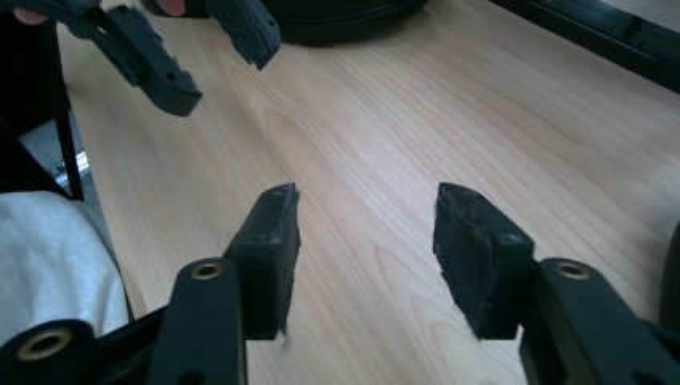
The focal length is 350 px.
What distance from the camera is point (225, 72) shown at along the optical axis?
0.907ft

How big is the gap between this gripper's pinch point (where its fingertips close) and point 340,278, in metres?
0.078

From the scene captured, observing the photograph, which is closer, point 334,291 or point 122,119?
point 334,291

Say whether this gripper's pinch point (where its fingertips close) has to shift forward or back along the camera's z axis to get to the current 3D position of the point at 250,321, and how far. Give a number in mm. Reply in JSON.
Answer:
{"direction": "back", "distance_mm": 41}

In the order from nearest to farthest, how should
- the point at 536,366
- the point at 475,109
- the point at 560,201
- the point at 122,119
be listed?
the point at 536,366 < the point at 560,201 < the point at 475,109 < the point at 122,119

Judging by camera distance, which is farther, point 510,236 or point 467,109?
point 467,109

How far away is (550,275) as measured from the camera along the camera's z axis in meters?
0.063

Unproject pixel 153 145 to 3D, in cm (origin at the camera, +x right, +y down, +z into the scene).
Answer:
(-13.5, -3.4, 25.2)

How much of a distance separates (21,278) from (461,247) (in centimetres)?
25.6

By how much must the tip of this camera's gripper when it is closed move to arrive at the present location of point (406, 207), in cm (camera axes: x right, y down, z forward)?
(2.8, 0.2, 8.1)

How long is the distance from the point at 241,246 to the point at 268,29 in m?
0.126

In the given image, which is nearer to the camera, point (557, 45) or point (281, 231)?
point (281, 231)

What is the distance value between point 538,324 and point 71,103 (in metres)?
0.369

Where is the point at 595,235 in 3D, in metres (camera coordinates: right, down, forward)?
(0.125, 0.021, 0.169)

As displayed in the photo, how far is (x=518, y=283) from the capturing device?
0.233 ft

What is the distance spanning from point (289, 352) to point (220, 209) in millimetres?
95

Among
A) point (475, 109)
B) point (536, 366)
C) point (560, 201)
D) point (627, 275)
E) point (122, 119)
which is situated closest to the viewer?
point (536, 366)

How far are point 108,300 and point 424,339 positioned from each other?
17.4 centimetres

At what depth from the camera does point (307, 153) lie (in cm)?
22.4

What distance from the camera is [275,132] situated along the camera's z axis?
0.777 feet

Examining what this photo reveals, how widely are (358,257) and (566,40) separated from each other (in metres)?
0.203

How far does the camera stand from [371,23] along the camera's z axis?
0.250 m

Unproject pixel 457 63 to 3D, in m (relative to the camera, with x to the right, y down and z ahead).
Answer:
(0.082, -0.089, 0.239)

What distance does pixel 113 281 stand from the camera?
0.203m

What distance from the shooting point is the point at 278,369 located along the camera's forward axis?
0.164 meters

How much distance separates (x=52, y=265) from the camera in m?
0.217

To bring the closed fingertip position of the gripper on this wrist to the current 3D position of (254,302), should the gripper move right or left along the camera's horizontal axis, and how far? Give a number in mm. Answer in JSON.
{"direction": "left", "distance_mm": 26}
